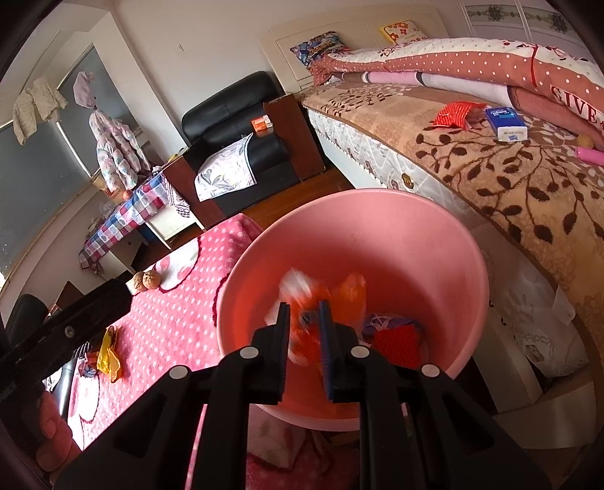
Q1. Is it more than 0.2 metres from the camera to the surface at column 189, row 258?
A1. yes

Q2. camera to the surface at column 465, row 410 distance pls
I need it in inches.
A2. 1.7 inches.

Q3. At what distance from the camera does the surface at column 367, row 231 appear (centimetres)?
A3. 26.4 centimetres, roughly.

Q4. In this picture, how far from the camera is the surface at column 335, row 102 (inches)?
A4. The surface at column 335, row 102 sits about 28.9 inches away.

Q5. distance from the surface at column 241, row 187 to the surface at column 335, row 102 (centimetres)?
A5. I get 77.8 centimetres.

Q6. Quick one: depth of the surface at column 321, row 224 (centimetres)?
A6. Maybe 26.4 centimetres.

